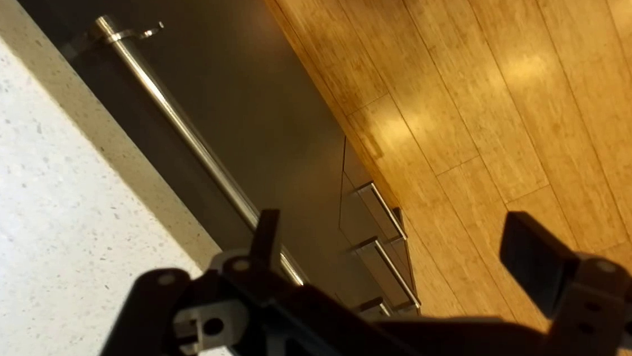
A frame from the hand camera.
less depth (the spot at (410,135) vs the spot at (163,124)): The spot at (163,124).
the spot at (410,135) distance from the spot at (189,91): 87.2 centimetres.
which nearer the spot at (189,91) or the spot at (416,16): The spot at (189,91).
